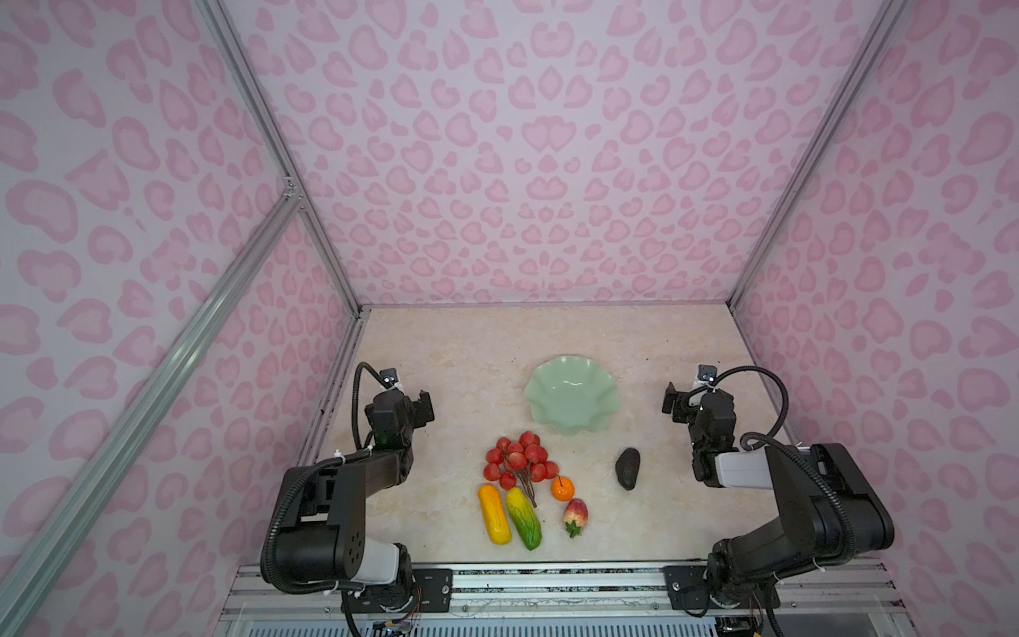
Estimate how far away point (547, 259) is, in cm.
115.2
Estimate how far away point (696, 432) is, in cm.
78.2
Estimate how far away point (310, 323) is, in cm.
103.5
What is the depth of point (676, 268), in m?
1.175
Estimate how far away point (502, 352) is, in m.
1.125
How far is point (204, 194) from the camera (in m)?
0.703
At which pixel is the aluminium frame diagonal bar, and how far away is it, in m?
(289, 199), 0.914 m
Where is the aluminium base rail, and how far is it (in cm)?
(436, 601), 73.6 cm
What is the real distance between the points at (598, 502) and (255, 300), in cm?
85.5
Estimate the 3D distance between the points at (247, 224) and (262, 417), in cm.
40.7
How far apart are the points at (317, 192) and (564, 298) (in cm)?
73.7
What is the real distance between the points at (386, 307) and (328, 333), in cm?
18.7
